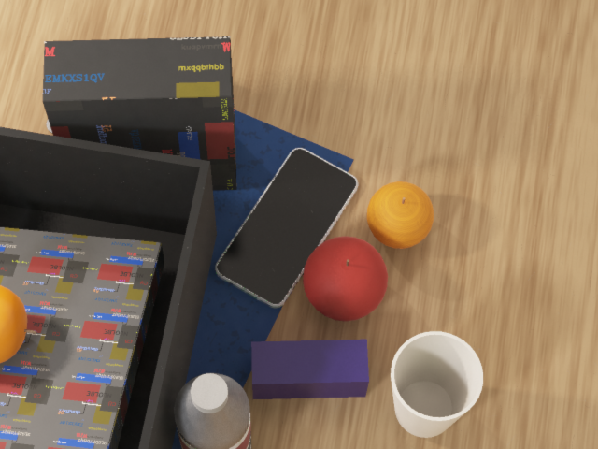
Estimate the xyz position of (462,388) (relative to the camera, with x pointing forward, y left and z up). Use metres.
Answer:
(1.311, -0.150, -0.150)

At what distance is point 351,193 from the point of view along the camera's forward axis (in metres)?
1.43

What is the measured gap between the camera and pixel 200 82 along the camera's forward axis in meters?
1.25

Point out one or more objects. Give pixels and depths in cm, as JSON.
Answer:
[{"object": "box", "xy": [147, 96], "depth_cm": 124.7}, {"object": "phone", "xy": [286, 227], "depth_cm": 141.2}]

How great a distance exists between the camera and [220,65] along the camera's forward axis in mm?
1261

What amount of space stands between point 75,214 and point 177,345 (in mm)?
236

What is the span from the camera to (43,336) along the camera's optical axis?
1257 millimetres

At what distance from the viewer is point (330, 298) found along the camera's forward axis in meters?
1.33

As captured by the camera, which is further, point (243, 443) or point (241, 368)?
point (241, 368)

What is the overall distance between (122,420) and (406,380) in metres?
0.28

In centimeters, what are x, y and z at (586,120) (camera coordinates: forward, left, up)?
(147.4, -29.5, 10.7)

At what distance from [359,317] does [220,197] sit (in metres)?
0.20

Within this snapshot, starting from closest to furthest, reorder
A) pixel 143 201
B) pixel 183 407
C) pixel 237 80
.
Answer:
pixel 183 407
pixel 143 201
pixel 237 80

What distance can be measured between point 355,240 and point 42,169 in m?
0.30

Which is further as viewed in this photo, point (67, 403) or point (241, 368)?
point (241, 368)

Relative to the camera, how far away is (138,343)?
1.26 metres

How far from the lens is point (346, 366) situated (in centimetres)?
131.4

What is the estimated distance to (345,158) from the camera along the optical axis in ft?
4.76
